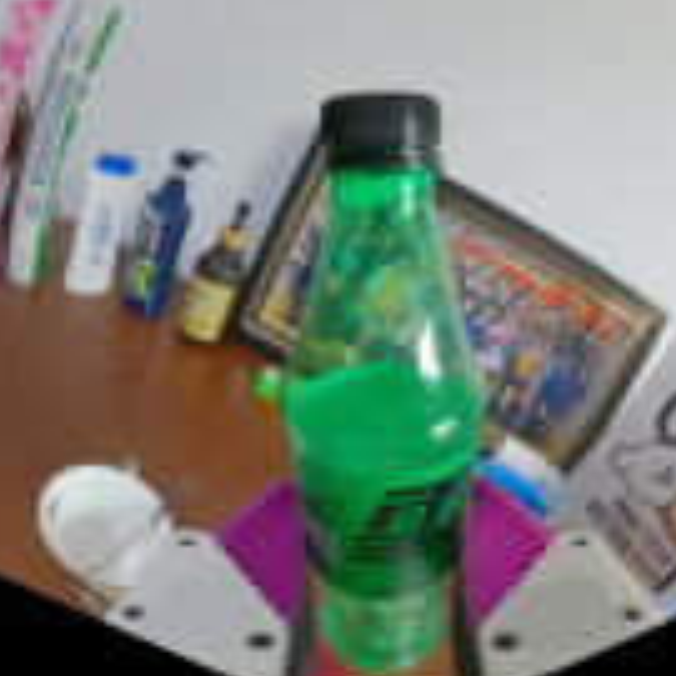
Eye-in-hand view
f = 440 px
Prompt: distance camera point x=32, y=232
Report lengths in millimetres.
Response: 479mm

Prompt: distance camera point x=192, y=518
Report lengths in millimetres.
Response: 371mm

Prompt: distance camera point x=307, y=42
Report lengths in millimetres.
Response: 577mm

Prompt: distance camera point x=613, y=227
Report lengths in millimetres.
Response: 597mm

